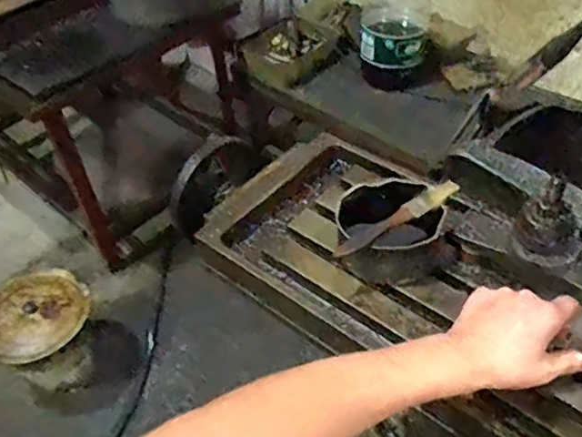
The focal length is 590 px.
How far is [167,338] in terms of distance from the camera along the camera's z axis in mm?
1576

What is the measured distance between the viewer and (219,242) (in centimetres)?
68.7

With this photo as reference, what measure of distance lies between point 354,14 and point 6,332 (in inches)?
50.48

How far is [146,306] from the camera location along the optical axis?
1.867 m

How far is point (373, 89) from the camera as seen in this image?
5.660ft

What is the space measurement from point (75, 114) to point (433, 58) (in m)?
1.361

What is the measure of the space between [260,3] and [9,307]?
4.718 feet

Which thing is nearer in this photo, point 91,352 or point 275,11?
point 91,352

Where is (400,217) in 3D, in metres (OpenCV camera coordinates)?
(0.109, -0.001, 0.590)

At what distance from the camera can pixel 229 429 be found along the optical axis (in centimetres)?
35.1

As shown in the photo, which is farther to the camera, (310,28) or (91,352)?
(310,28)

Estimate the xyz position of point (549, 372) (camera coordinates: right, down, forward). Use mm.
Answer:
(203, 121, 464)

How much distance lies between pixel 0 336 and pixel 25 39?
2.434 ft

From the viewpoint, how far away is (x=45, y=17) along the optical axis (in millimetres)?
1509

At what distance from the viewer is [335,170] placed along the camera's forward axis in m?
0.770

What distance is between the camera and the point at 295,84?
1.713m

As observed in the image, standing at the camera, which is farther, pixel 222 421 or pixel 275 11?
pixel 275 11

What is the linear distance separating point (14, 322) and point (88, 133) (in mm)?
1085

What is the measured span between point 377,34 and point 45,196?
3.780 feet

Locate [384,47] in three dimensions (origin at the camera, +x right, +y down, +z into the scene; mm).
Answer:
(240, -439, 1526)

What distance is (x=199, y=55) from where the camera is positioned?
2649 millimetres

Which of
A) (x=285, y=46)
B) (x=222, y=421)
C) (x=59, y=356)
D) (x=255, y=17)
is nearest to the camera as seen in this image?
(x=222, y=421)

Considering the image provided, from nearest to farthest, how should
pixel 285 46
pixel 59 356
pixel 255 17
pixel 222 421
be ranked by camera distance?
1. pixel 222 421
2. pixel 59 356
3. pixel 285 46
4. pixel 255 17
